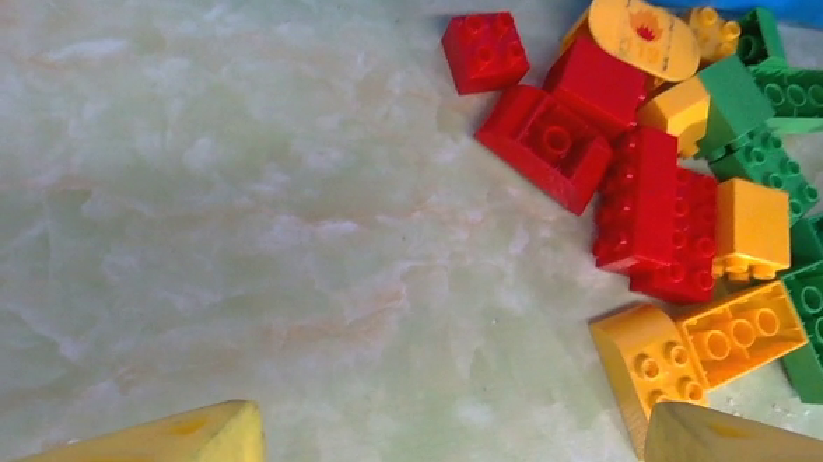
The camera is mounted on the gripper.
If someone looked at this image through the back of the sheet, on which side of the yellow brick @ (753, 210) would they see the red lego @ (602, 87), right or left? right
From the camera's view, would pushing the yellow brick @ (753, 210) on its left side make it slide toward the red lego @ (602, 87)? no
